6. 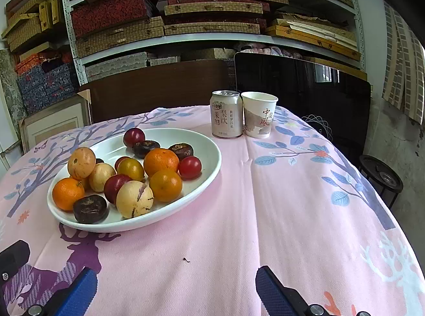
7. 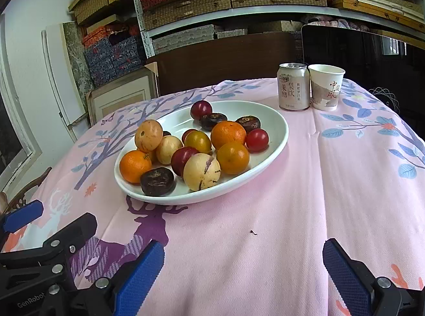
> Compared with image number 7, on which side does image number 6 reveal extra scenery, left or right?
right
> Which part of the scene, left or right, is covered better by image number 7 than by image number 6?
left
